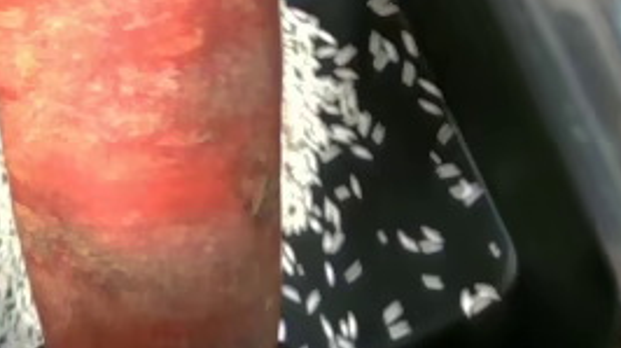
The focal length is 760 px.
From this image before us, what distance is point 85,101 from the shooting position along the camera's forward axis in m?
0.058

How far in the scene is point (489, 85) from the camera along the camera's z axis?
22.2cm

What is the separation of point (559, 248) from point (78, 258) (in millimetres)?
194

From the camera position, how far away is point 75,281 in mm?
66

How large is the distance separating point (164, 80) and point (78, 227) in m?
0.015

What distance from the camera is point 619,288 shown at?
22.2cm

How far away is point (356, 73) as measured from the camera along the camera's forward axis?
231 mm

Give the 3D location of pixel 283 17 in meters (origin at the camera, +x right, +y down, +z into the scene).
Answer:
(-0.008, -0.046, 0.224)

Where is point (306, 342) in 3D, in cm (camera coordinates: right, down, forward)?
(-0.2, 5.2, 24.7)

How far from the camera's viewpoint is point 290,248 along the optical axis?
0.784ft

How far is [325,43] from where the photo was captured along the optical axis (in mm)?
227

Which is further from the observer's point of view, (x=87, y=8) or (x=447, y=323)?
(x=447, y=323)

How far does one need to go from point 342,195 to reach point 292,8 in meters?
0.058

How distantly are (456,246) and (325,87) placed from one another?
0.064 metres

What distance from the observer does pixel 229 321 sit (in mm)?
70

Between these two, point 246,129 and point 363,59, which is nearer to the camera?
point 246,129

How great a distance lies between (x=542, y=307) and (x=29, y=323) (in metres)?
0.155

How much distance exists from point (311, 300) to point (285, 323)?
1.1cm

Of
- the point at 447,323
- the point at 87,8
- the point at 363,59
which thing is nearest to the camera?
the point at 87,8

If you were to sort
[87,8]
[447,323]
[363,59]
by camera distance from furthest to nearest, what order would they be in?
[447,323] > [363,59] > [87,8]

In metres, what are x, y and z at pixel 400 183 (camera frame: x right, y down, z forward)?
(0.026, 0.002, 0.241)

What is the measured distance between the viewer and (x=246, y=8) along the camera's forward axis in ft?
0.200
